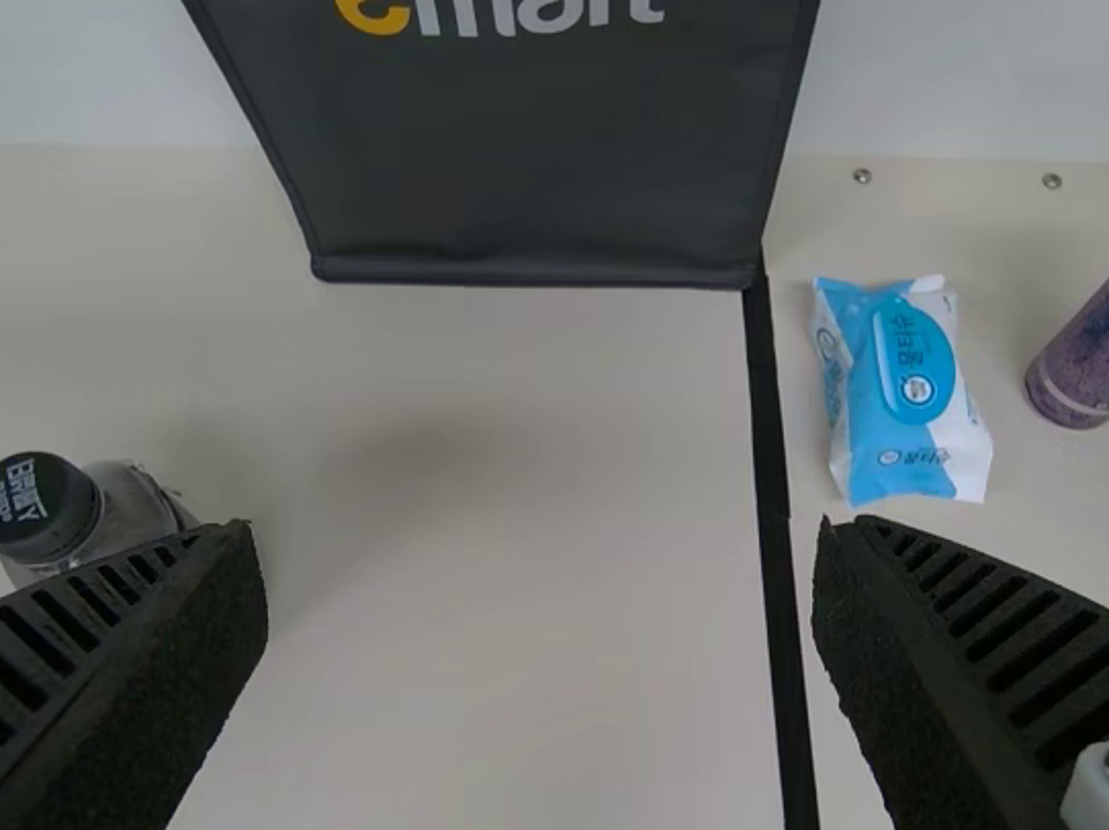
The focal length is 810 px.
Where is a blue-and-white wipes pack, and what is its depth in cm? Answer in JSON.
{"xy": [911, 434], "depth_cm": 44.2}
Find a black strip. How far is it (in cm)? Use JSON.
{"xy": [762, 356], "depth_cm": 51.7}
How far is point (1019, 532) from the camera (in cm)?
46.9
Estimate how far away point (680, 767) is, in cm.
41.1
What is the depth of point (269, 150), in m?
0.441
